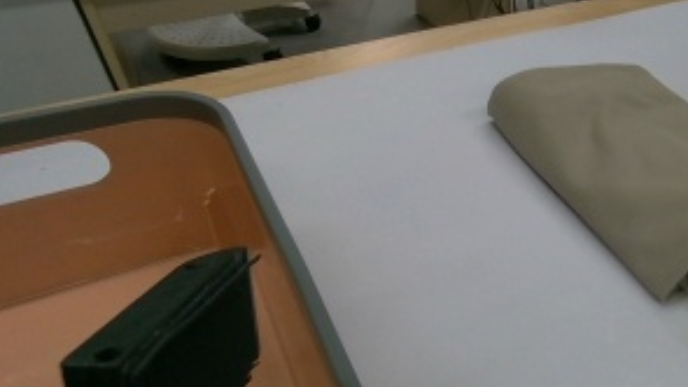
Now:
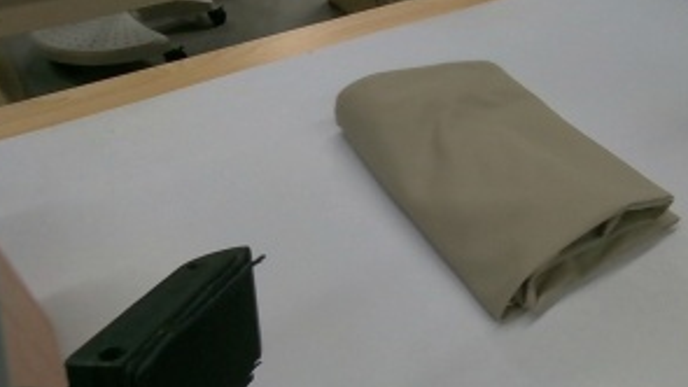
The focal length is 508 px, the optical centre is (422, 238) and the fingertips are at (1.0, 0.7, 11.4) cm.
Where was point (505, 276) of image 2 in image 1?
[672, 261]
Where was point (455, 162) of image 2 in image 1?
[617, 153]
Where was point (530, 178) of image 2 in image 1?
out of view
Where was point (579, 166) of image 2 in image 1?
out of view
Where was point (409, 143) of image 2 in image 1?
[569, 133]
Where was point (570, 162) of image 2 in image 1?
out of view
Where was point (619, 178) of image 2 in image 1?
out of view
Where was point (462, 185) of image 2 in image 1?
[626, 175]
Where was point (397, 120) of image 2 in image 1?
[556, 112]
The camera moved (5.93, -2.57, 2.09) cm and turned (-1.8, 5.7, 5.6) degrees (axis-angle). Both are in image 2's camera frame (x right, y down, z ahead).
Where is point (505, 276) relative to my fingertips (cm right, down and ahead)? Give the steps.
Match in image 1: (672, 261)
Lens distortion: small
Without the rotation = (672, 261) rotated by (1.8, -5.7, -5.6) degrees = (612, 223)
Disparity in x = 612 − 505 = 107 px
Pixels from centre = 612 − 422 = 190 px
Depth = (focal length × move right − pixels from centre × move ahead) / disparity = (508 × 5.93 − 190 × 2.09) / 107 = (3012.44 − 397.1) / 107 = 2615.34 / 107 = 24.4 cm
Right of the camera = (x − centre x) × depth / focal length = (505 − 422) × 24.4 / 508 = 4.0 cm
Down from the camera = (y − centre y) × depth / focal length = (276 − 238) × 24.4 / 508 = 1.8 cm
Offset = (right, down, depth) − fingertips = (4.0, 1.8, 24.4) − (1.0, 0.7, 11.4) = (3.0, 1.1, 13.0) cm
Between the fingers? no
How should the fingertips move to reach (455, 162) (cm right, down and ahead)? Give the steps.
Match in image 1: (617, 153)
Lens distortion: small
Without the rotation = (617, 153) rotated by (1.8, -5.7, -5.6) degrees = (552, 124)
Disparity in x = 552 − 455 = 97 px
Pixels from centre = 552 − 422 = 130 px
Depth = (focal length × move right − pixels from centre × move ahead) / disparity = (508 × 5.93 − 130 × 2.09) / 97 = (3012.44 − 271.7) / 97 = 2740.74 / 97 = 28.3 cm
Right of the camera = (x − centre x) × depth / focal length = (455 − 422) × 28.3 / 508 = 1.8 cm
Down from the camera = (y − centre y) × depth / focal length = (162 − 238) × 28.3 / 508 = -4.2 cm
Offset = (right, down, depth) − fingertips = (1.8, -4.2, 28.3) − (1.0, 0.7, 11.4) = (0.8, -4.9, 16.9) cm
Between the fingers? no
